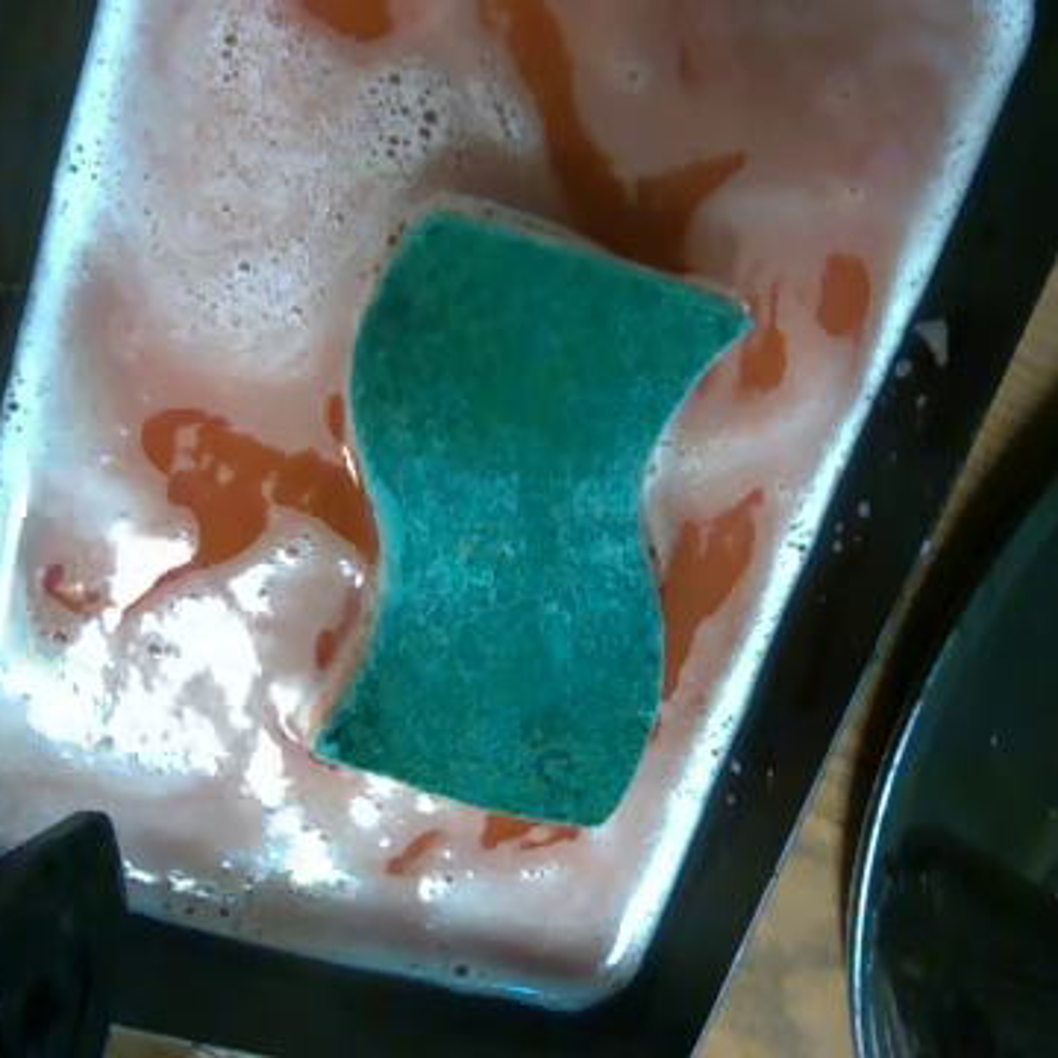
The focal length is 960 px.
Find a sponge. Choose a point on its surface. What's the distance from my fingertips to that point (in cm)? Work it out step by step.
Where the fingertips would meet: pixel (494, 869), depth ≈ 9.5 cm
Sponge: pixel (521, 545), depth ≈ 18.1 cm
Forward = object depth - fingertip depth = 18.1 - 9.5 = 8.6 cm
Right of the fingertips ≈ 0.4 cm
Down from the fingertips ≈ -3.1 cm
Total distance = √(forward² + right² + down²) = √(8.6² + 0.4² + (-3.1)²) = 9.2 cm
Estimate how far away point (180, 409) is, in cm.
20.0
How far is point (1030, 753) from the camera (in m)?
0.236
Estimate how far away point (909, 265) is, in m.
0.206
